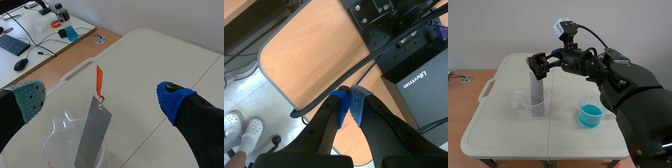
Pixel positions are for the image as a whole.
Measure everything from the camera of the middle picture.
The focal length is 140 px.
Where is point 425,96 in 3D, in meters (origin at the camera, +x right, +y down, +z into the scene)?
(0.213, 0.022, 0.328)

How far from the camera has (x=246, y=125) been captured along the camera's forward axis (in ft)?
3.769

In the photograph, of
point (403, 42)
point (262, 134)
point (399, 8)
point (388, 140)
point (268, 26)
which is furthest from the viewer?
point (262, 134)

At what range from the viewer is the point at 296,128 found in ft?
4.049

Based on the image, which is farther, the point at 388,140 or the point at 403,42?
the point at 403,42

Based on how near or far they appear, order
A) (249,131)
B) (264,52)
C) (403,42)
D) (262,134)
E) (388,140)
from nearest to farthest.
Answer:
1. (388,140)
2. (264,52)
3. (403,42)
4. (249,131)
5. (262,134)

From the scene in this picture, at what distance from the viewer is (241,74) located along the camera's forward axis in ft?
3.331

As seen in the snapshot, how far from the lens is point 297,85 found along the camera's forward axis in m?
0.349

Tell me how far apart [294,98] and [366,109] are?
290 millimetres

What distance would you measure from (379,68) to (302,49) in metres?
0.203

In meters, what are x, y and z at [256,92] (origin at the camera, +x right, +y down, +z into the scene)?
(-0.636, 0.045, 1.080)

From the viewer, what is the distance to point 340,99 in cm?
10.6

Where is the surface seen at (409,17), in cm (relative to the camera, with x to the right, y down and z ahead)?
(14.5, -14.0, 27.3)

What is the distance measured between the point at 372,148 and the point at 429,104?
31.9cm

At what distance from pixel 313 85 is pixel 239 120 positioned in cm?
108.2

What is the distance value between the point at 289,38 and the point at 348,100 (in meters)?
0.251

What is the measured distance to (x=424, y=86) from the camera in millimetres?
319

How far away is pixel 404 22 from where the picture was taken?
28.4 centimetres

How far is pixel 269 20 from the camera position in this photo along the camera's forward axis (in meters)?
0.456

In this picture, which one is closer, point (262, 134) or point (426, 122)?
point (426, 122)

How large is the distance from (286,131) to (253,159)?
42.1 cm

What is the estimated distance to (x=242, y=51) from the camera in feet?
1.787

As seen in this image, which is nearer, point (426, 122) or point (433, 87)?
point (433, 87)
